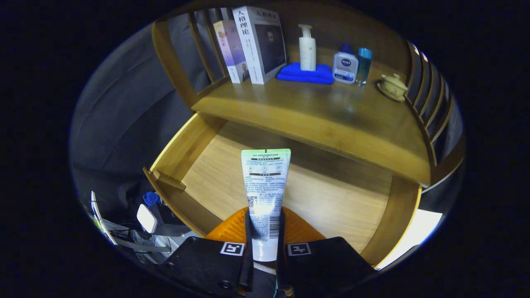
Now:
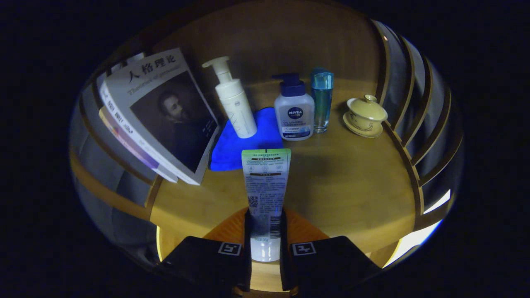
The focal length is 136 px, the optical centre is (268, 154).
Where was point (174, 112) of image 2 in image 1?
[270, 39]
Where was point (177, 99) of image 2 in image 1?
[272, 34]
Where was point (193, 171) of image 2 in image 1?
[265, 73]
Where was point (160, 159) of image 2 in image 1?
[250, 55]
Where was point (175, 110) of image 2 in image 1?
[271, 39]
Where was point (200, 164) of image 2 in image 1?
[270, 72]
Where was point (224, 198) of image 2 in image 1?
[287, 88]
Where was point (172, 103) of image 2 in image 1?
[270, 35]
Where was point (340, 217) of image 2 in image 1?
[370, 112]
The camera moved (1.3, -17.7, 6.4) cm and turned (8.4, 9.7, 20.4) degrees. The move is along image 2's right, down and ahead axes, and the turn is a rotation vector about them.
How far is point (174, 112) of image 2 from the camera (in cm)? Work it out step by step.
Same point in image 1: (270, 39)
Lens distortion: too large to triangulate
Estimated depth ≈ 16.8 cm
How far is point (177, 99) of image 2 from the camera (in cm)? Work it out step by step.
Same point in image 1: (272, 34)
Lens distortion: too large to triangulate
Estimated depth ≈ 16.8 cm
